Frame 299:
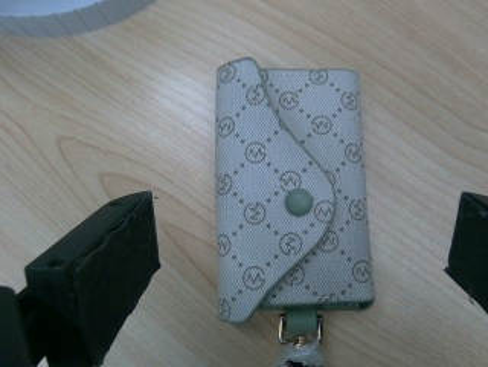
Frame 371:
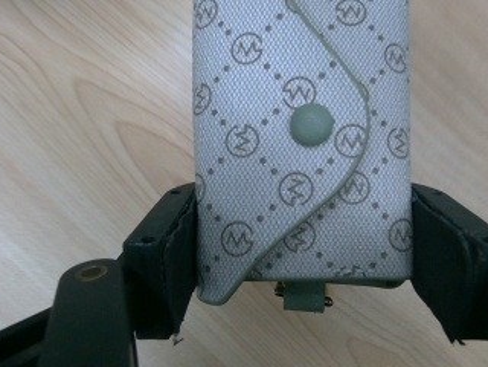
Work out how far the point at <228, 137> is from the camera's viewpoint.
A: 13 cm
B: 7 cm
B
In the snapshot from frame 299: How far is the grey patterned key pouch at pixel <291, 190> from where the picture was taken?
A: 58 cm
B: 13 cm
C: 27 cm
B
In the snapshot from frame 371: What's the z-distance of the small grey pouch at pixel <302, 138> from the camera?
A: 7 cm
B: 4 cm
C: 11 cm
A
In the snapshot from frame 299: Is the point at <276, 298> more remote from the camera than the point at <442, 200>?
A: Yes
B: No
B
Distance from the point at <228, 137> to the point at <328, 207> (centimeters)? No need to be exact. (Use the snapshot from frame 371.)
3 cm
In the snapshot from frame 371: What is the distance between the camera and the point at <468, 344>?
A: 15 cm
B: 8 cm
A
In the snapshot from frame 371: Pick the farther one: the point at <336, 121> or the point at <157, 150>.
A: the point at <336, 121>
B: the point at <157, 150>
B
